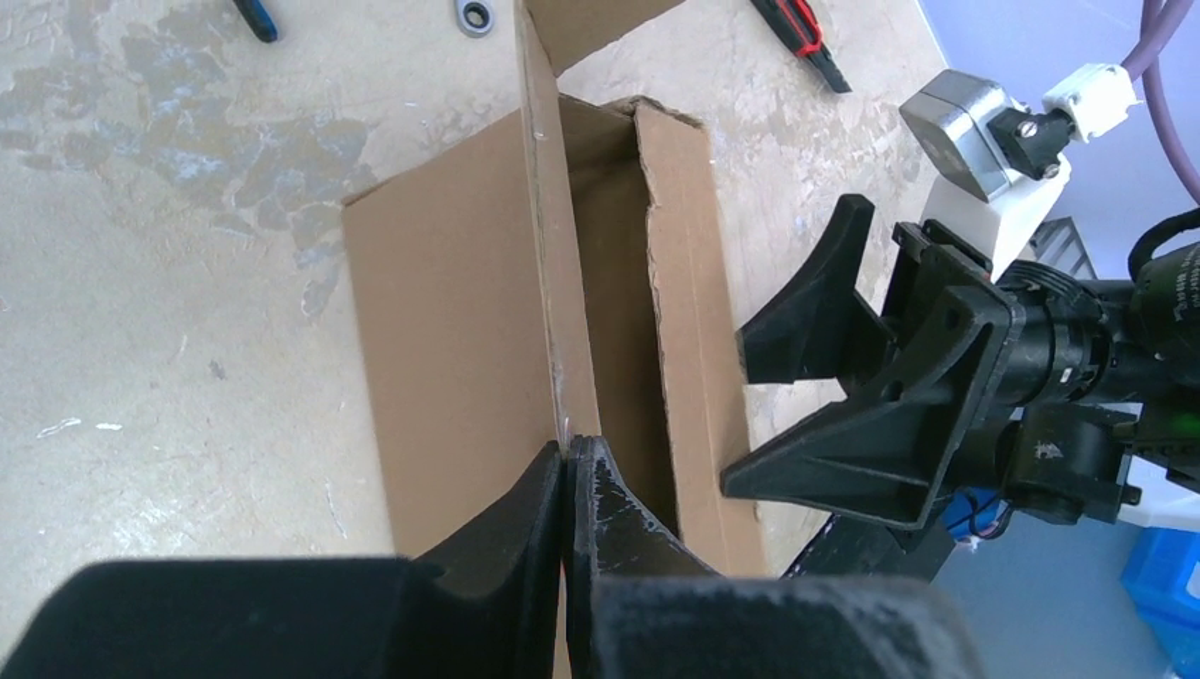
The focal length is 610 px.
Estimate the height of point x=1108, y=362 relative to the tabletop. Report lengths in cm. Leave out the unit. 24.1
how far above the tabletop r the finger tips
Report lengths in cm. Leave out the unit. 23.7
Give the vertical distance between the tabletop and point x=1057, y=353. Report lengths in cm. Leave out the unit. 23.1
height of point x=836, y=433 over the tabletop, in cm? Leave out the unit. 19.7
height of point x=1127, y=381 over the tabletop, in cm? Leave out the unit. 24.3
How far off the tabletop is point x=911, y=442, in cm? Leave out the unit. 20.9
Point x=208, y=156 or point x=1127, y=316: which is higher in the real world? point x=1127, y=316
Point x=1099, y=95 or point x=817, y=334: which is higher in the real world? point x=1099, y=95
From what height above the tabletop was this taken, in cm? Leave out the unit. 37.5
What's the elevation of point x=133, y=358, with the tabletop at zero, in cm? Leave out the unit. 0.0
